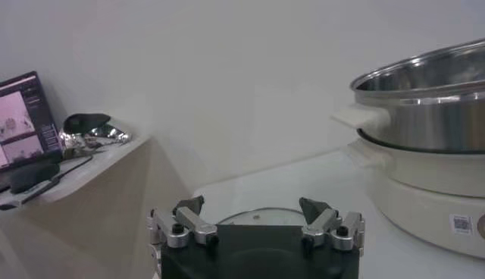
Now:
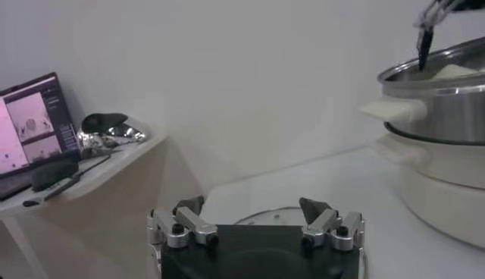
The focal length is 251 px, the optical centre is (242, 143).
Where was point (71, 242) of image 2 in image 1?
[54, 242]
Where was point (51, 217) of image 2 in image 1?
[33, 217]
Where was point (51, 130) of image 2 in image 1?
[32, 129]
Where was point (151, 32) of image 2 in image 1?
[134, 32]
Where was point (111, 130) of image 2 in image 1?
[94, 130]
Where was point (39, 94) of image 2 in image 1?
[18, 93]
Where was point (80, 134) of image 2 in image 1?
[62, 134]
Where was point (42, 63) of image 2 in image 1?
[22, 61]
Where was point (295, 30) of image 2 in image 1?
[277, 34]
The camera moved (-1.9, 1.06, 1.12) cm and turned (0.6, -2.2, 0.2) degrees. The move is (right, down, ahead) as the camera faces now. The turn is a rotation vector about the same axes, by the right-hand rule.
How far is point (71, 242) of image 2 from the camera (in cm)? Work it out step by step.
Same point in image 1: (54, 242)
Lens distortion: small
Corrected for the turn = (54, 242) rotated by (-0.6, 2.2, -0.2) degrees = (68, 243)
Shift in x = 68 − 71 = -3 px, too small to triangulate
Depth ≈ 88.2 cm
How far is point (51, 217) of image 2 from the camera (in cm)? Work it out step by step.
Same point in image 1: (33, 217)
Lens distortion: small
Corrected for the turn = (33, 217) rotated by (-0.6, 2.2, -0.2) degrees = (48, 218)
Shift in x = 48 − 51 = -3 px, too small to triangulate
Depth ≈ 86.3 cm
